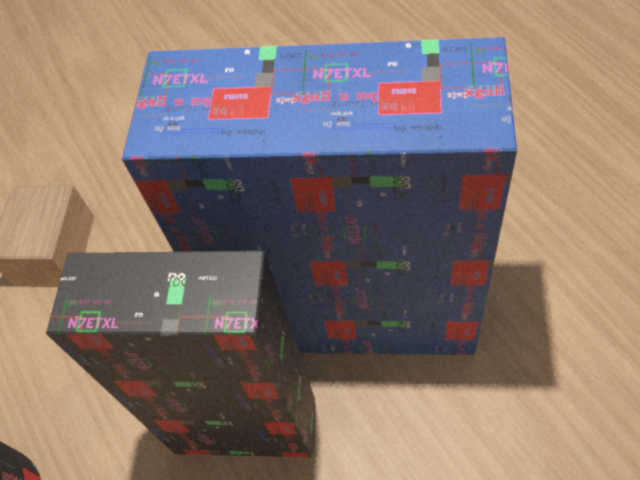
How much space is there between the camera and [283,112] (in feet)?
0.95

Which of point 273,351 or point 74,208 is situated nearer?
point 273,351

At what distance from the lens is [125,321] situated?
27.3 centimetres

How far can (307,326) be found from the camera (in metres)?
0.42

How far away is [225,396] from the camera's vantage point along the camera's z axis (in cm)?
32.9

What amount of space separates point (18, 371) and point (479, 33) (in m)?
0.43

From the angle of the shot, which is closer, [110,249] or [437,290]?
[437,290]

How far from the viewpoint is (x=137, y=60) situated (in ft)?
1.99

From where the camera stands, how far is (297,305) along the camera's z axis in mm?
392

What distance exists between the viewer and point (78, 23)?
25.22 inches

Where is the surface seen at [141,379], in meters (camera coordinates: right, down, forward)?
(-0.079, 0.062, 0.315)

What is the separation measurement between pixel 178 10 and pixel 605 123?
374 millimetres

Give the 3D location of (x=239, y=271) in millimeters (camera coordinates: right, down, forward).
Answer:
(-32, 12, 280)

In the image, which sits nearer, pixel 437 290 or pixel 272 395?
pixel 272 395

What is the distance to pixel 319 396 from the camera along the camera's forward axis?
437 mm

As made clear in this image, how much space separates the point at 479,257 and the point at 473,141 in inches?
3.23

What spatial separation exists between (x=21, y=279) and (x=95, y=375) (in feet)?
0.69
